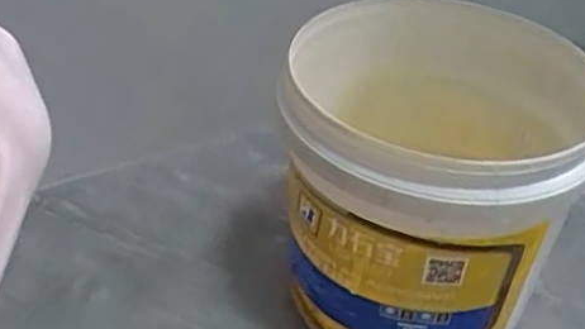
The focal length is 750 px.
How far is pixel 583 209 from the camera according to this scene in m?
0.806

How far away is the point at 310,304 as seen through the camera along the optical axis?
26.39 inches

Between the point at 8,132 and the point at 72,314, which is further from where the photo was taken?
the point at 72,314

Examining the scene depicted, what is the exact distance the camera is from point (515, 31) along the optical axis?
2.116 ft

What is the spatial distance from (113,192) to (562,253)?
476 mm

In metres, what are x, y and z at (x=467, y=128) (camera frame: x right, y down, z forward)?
(0.161, -0.033, 0.680)

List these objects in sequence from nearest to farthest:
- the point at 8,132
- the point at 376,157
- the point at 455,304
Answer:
the point at 8,132 → the point at 376,157 → the point at 455,304

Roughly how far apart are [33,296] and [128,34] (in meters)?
0.304

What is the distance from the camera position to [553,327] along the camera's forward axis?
69.2 centimetres

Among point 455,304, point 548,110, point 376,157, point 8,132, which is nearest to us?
point 8,132

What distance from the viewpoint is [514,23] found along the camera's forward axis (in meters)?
0.644

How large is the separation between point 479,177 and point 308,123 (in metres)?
0.132

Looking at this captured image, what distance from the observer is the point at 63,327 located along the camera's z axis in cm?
68.2

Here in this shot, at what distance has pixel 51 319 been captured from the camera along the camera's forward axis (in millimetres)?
690

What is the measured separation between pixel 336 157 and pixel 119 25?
1.353 feet

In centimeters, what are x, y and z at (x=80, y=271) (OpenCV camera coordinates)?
(-20.3, 10.3, 73.6)

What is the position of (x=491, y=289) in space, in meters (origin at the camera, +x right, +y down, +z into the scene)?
(0.156, 0.097, 0.577)

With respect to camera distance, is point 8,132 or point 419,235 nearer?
point 8,132

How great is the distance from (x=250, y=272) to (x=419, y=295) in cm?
20.9

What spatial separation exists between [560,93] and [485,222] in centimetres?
21.0

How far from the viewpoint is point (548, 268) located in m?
0.735

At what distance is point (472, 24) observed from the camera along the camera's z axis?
0.667 metres

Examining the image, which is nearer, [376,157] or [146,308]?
[376,157]
